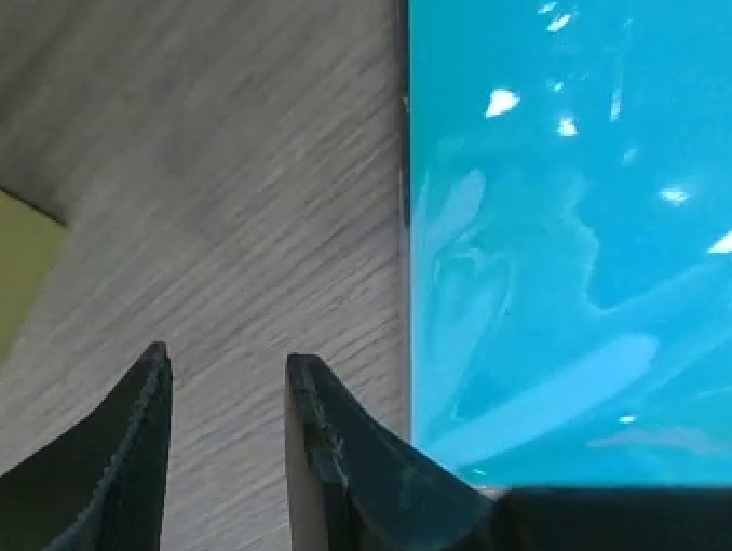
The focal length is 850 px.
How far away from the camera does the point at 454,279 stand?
0.164 meters

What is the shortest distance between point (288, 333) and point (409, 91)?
2.49 inches

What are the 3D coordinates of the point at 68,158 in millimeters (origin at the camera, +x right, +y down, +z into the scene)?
(-54, -21, 149)

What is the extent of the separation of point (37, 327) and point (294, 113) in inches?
3.27

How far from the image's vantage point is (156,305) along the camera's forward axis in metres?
0.175

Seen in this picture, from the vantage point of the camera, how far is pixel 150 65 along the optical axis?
0.445 feet

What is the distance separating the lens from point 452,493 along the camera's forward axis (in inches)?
3.43

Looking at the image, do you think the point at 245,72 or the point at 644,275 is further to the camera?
the point at 644,275

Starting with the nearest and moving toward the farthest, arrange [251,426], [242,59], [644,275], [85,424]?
[85,424]
[242,59]
[644,275]
[251,426]

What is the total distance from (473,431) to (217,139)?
3.61 inches

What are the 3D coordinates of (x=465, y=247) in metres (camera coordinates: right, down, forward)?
(0.018, -0.005, 0.158)

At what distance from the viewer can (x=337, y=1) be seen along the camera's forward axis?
0.127 metres

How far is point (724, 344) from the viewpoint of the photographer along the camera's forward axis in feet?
0.557

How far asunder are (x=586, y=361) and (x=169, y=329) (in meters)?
0.086

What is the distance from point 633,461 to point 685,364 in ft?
0.105

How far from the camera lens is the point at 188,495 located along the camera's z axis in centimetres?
22.6

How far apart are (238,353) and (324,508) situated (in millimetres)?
103

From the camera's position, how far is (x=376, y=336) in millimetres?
177

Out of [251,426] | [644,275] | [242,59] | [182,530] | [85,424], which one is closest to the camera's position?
[85,424]

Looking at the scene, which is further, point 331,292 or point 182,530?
point 182,530

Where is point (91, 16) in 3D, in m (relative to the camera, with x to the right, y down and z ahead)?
(-0.043, -0.041, 0.130)

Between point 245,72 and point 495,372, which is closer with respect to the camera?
point 245,72

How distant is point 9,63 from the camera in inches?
5.36
